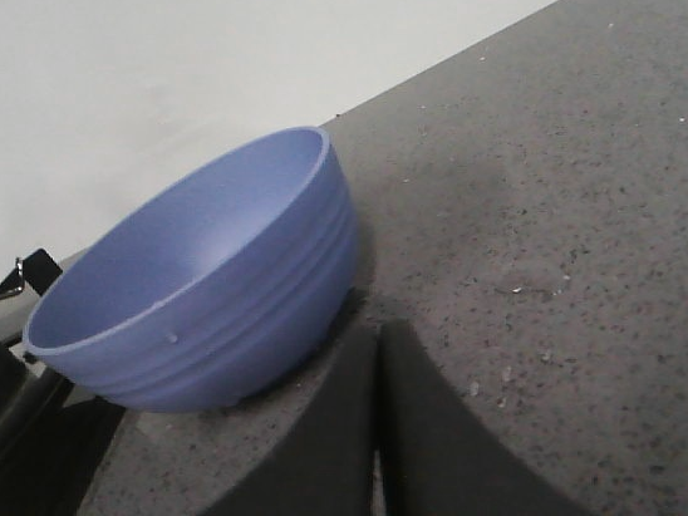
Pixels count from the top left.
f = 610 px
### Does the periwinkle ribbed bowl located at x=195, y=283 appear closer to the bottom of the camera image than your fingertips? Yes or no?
No

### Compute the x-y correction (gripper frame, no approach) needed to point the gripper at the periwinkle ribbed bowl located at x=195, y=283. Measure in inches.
Left by 2.3 in, down by 0.9 in

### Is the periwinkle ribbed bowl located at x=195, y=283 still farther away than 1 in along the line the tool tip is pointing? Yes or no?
Yes

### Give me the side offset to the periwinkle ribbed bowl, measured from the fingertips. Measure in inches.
Left by 2.3 in

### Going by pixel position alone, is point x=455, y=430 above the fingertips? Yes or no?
No

